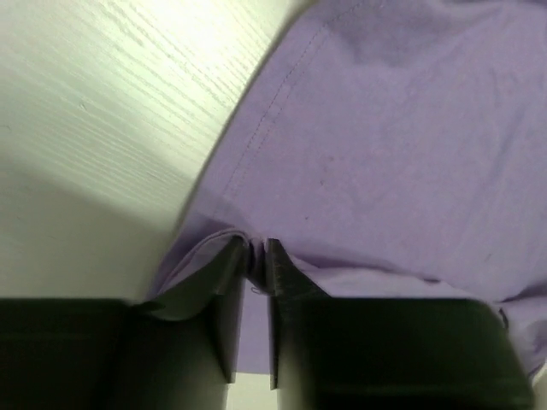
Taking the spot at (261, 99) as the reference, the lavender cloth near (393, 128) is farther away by 5 centimeters.
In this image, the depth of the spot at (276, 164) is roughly 18 centimeters.
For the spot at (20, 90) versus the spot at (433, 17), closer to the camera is the spot at (20, 90).
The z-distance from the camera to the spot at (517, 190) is 33 centimeters.
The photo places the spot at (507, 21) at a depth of 22 centimeters.
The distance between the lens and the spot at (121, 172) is 14 centimeters.
